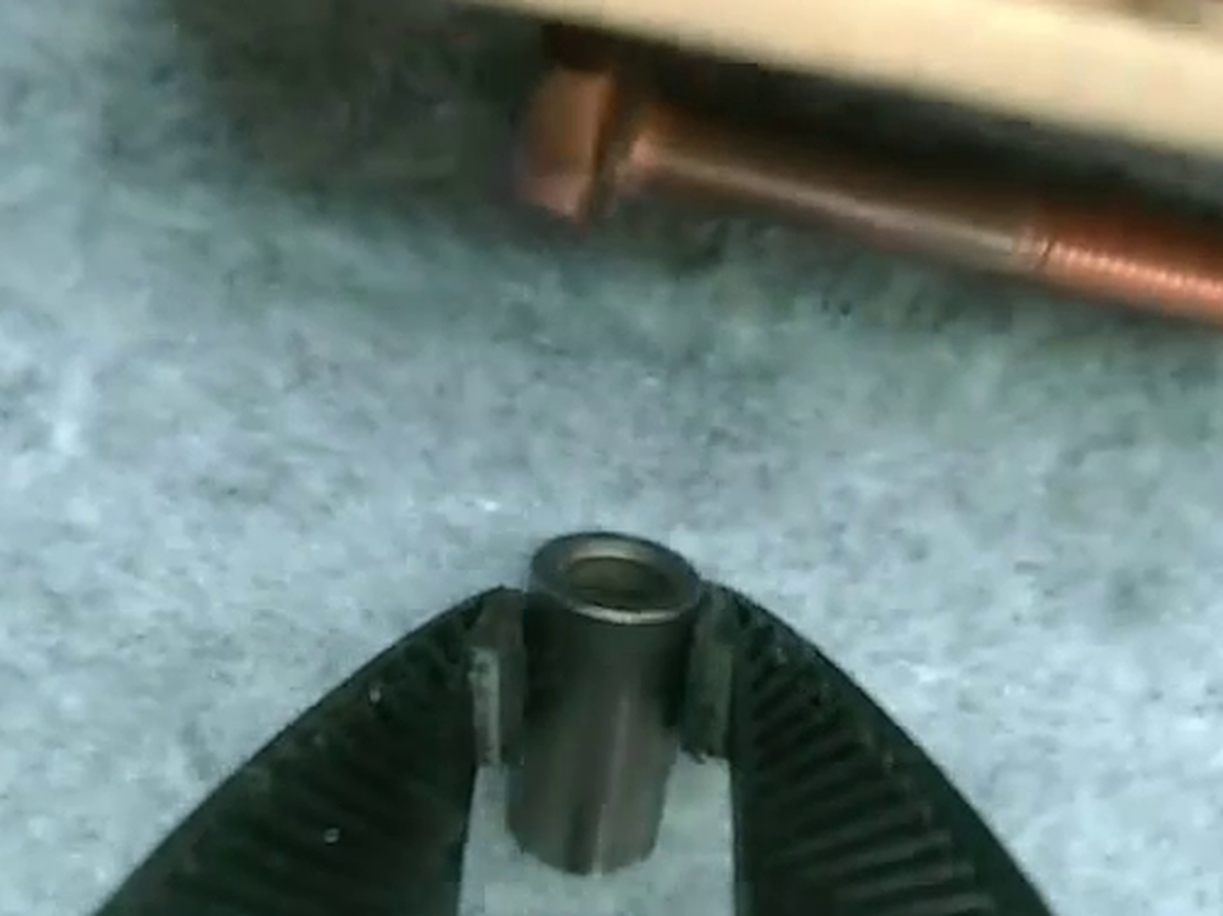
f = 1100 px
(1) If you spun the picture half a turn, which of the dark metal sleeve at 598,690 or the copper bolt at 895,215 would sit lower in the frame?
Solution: The copper bolt.
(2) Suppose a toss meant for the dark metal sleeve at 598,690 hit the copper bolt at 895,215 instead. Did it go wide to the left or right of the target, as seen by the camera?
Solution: Right.
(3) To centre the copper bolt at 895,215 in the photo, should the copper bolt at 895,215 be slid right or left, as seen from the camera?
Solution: Left.
